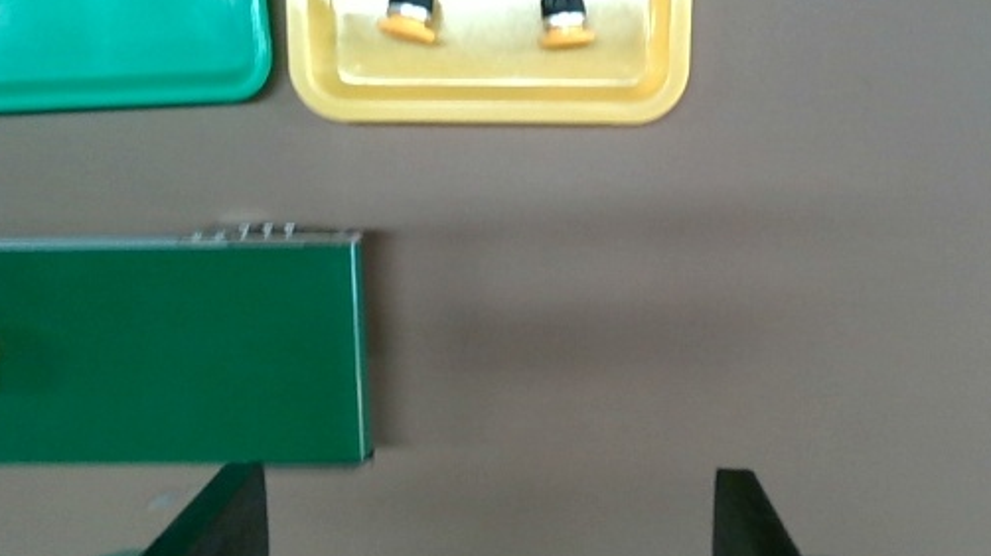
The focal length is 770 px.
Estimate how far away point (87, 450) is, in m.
0.502
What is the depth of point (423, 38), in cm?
49.8
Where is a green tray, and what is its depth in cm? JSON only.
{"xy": [141, 349], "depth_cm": 49.4}
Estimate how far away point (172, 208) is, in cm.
54.7
